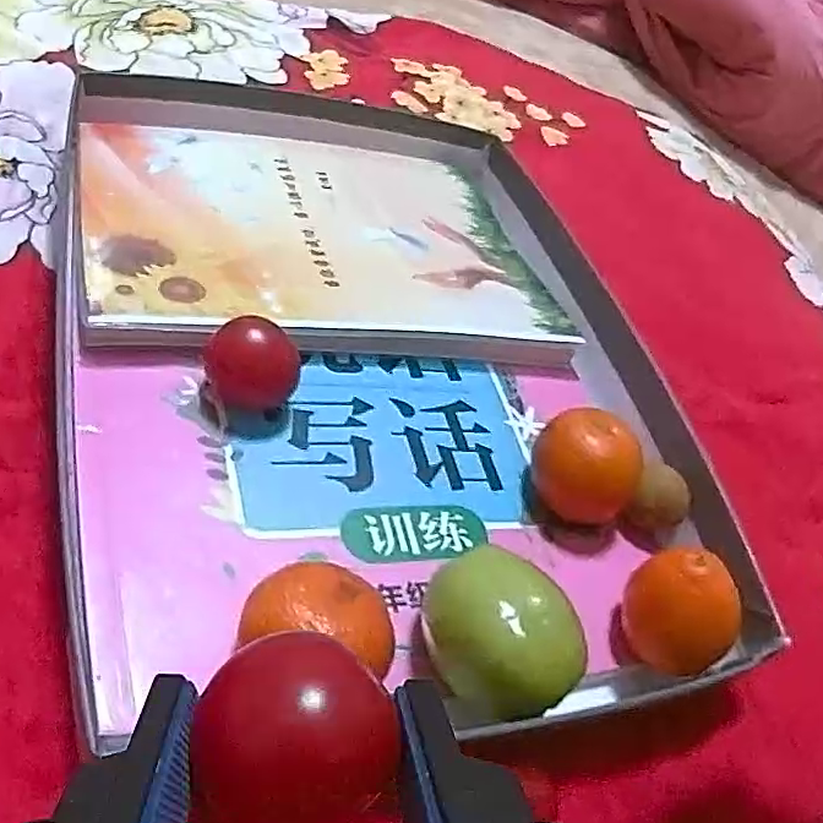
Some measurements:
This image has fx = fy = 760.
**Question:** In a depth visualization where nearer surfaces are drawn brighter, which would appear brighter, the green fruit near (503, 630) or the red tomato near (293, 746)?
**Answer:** The red tomato

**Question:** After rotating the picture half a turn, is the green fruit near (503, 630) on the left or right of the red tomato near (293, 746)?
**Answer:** Left

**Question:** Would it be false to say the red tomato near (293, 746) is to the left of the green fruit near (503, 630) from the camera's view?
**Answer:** No

